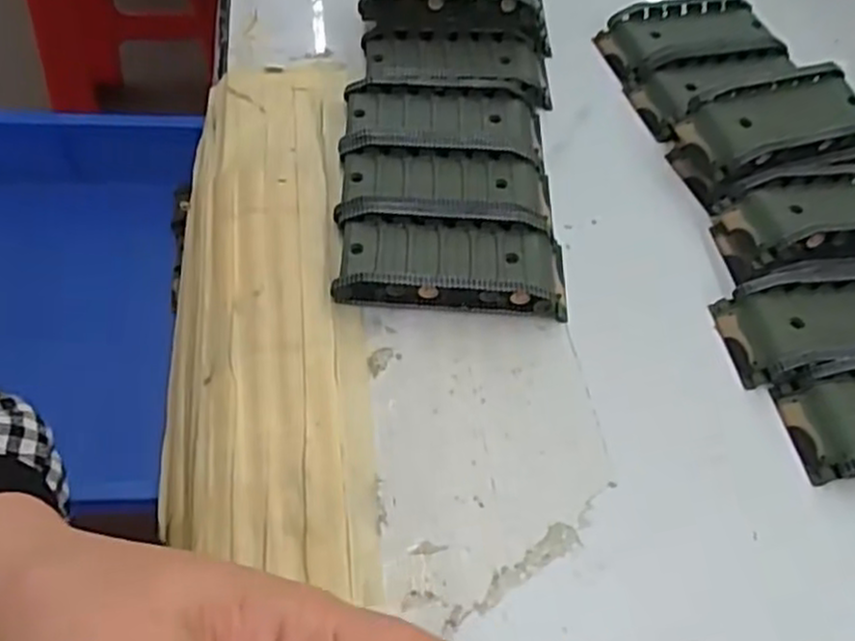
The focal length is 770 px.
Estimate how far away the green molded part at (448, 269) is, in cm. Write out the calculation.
Opposite edges: (340, 258), (564, 277)
True size ≈ 9.6 cm
Apparent size = sqrt((564 - 340)^2 + (277 - 258)^2) = 225 px
Distance from the camera = focal length * true size / apparent size = 770 * 9.6 / 225 = 32.9 cm
